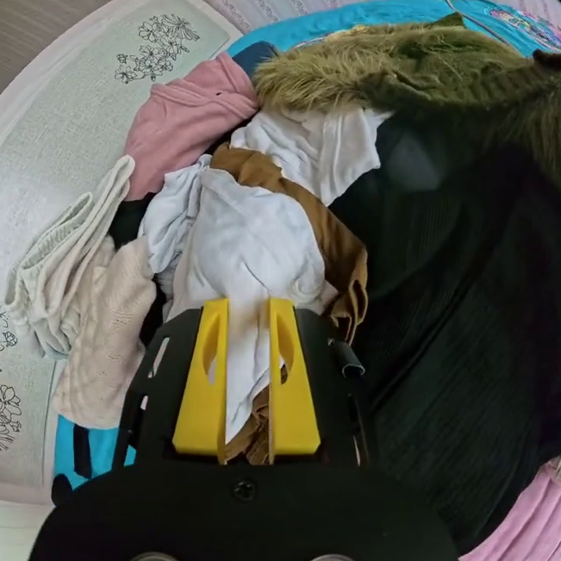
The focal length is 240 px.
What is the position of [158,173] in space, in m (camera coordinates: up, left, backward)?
(0.156, 0.168, -0.297)

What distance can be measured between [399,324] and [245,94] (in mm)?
365

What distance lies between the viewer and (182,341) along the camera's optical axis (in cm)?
8.5

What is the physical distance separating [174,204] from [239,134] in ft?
0.415

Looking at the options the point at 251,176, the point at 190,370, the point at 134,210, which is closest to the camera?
the point at 190,370

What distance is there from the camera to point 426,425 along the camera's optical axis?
12.3 cm

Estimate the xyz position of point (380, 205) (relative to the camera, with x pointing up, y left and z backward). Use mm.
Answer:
(60, -80, -182)

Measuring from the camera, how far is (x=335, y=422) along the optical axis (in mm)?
63

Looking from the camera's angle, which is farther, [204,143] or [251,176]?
[204,143]

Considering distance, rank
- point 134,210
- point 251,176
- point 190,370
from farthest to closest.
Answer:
1. point 134,210
2. point 251,176
3. point 190,370

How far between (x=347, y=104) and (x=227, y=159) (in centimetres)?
14.1

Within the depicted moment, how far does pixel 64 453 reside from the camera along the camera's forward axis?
1.191ft

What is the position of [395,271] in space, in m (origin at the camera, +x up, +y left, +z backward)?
(0.007, -0.082, -0.163)

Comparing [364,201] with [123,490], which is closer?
[123,490]

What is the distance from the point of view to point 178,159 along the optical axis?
29.8 centimetres

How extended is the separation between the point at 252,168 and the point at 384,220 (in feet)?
0.430

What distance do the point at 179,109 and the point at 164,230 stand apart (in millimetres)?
244

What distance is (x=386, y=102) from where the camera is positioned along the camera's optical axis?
18.7 cm

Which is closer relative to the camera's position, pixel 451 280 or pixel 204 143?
pixel 451 280

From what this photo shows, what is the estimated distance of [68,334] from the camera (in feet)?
0.830

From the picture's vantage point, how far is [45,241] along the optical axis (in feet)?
0.634

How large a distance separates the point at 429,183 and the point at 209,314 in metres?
0.180

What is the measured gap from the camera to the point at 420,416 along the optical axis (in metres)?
0.126
